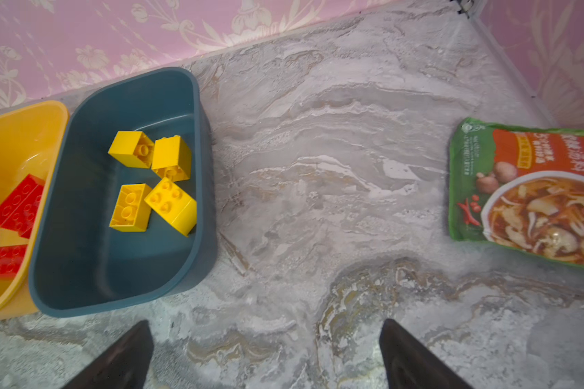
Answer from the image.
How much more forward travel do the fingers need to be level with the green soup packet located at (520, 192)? 11.3cm
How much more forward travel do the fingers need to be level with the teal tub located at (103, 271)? 13.4cm
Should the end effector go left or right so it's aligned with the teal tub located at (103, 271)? left
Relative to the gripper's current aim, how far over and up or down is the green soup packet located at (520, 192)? 21.9cm right and 0.5cm up
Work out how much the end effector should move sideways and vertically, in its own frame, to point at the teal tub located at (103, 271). 17.3cm left and 9.1cm down
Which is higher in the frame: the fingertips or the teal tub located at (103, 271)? the teal tub located at (103, 271)
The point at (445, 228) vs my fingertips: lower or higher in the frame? higher
